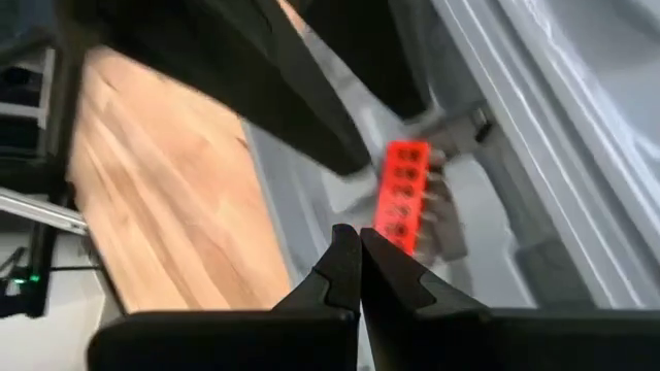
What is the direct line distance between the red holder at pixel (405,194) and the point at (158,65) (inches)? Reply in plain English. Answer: The vector from the red holder at pixel (405,194) to the point at (158,65) has a length of 3.6 inches.
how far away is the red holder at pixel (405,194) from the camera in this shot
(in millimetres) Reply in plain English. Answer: The z-distance from the camera to the red holder at pixel (405,194) is 129 millimetres.
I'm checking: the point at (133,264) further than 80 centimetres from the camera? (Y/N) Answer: N.
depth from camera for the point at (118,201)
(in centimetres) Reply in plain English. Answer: The point at (118,201) is at a depth of 37.1 centimetres.
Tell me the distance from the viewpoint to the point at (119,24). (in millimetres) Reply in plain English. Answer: In this image, the depth of the point at (119,24) is roughly 80 millimetres.
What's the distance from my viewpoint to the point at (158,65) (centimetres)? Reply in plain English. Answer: The camera sees the point at (158,65) at a depth of 8.9 centimetres.
